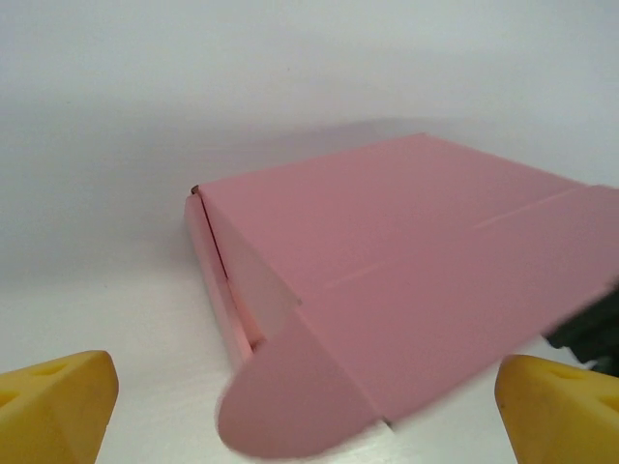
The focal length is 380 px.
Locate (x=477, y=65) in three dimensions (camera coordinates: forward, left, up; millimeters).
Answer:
(326, -148, 145)

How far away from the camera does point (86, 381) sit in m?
0.083

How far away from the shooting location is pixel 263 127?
0.788 ft

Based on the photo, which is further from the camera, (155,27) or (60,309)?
(155,27)

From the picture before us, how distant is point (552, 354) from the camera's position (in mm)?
277

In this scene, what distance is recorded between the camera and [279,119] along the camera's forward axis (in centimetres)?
24.5

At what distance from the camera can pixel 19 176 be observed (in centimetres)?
18.6

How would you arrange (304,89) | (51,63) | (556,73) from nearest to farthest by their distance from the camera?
(51,63), (304,89), (556,73)

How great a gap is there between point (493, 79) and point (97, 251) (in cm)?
33.7

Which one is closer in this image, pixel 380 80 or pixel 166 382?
pixel 166 382

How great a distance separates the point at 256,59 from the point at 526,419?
23.9 cm

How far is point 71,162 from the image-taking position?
0.641 ft

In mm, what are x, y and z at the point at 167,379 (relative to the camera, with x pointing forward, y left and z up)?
(194, 71, -76)

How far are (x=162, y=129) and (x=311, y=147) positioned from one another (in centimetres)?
9.2

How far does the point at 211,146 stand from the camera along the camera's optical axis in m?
0.225

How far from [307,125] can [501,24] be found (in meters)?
0.238

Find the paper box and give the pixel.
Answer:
(416,280)

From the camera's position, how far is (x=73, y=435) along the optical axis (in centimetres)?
7.8
